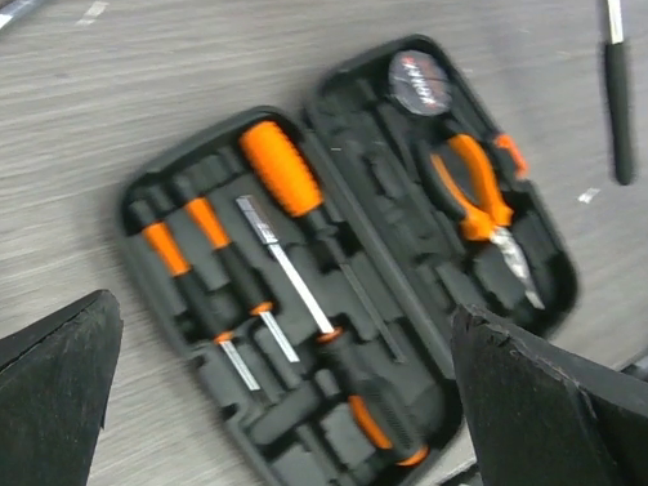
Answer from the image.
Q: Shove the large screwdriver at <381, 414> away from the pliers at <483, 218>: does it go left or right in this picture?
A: left
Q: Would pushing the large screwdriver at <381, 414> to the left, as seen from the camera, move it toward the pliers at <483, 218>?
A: no
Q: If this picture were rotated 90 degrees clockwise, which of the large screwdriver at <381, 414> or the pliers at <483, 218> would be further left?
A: the large screwdriver
